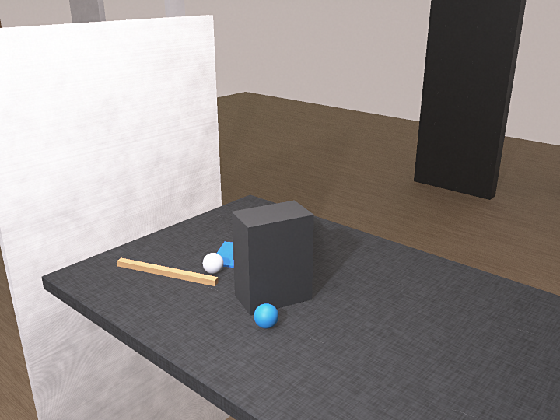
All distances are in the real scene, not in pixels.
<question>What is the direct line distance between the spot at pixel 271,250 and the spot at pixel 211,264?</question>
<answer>7.3 inches.</answer>
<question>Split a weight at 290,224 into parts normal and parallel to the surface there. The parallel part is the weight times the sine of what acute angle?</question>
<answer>90 deg.</answer>
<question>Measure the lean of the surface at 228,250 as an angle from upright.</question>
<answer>90 deg.</answer>
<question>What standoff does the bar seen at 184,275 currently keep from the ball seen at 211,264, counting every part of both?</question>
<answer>0.5 inches.</answer>
